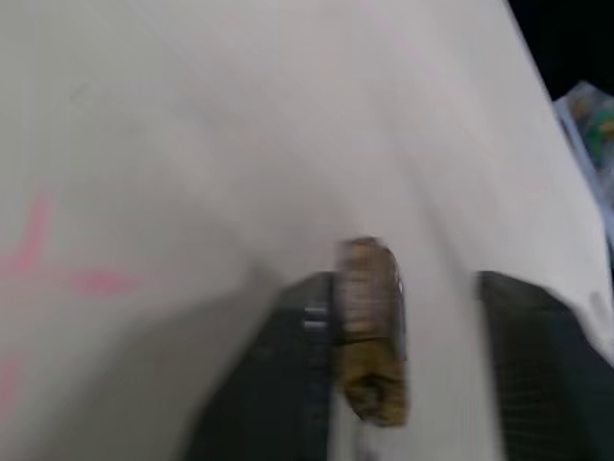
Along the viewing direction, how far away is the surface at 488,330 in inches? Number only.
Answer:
3.5
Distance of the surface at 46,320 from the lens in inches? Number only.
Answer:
2.6
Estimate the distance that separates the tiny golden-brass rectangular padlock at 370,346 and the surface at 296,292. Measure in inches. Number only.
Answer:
0.6
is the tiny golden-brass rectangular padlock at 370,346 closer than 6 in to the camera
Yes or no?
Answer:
Yes.
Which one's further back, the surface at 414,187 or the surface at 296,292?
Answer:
surface at 414,187
